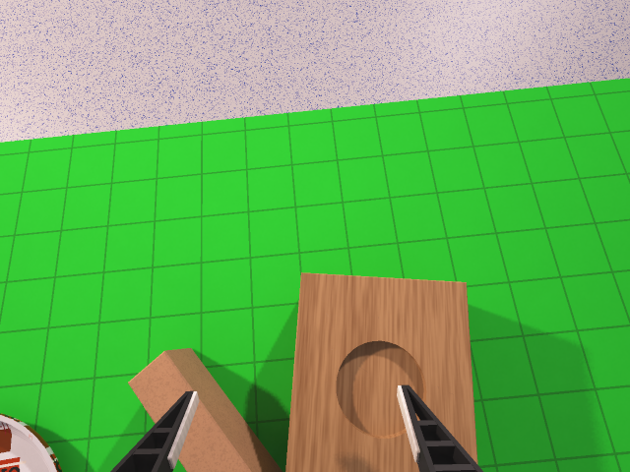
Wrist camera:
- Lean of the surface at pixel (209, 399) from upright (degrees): 0
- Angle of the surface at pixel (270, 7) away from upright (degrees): 90
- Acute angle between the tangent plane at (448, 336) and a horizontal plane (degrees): 0
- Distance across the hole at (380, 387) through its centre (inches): 1.7
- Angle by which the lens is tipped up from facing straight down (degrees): 17
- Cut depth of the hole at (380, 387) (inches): 0.2
